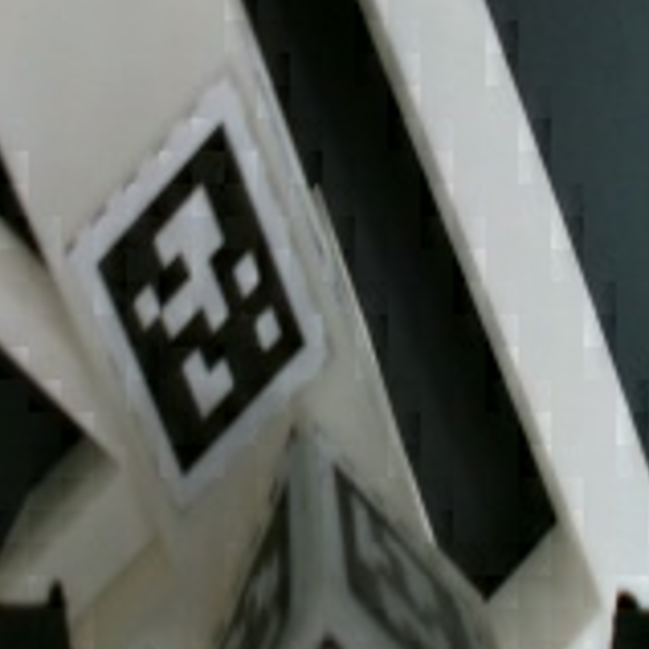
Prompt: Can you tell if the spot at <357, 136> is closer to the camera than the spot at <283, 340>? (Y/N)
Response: N

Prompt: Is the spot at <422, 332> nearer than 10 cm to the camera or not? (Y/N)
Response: N

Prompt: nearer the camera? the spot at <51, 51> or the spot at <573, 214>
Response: the spot at <51, 51>

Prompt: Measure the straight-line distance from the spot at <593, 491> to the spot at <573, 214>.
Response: about 4.7 cm

